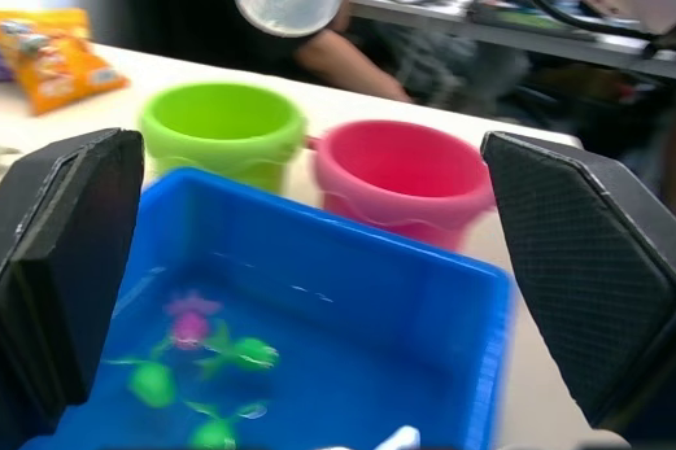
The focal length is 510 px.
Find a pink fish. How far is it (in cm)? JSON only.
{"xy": [190, 310], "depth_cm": 29.9}
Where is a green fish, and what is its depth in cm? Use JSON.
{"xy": [251, 354], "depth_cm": 26.8}
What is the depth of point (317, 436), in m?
0.235
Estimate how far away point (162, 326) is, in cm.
28.7
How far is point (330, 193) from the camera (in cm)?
30.7
